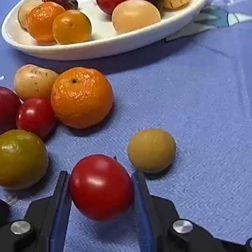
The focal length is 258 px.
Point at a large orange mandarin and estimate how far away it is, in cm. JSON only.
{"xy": [81, 97], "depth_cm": 17.1}
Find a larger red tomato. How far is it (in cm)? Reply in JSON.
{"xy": [100, 193], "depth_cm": 10.4}
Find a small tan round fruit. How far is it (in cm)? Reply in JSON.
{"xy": [151, 150], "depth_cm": 13.9}
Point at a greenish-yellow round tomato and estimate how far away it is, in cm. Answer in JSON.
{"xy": [17, 159], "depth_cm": 14.8}
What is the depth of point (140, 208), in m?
0.093
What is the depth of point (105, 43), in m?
0.198
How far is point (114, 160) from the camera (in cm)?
11.6
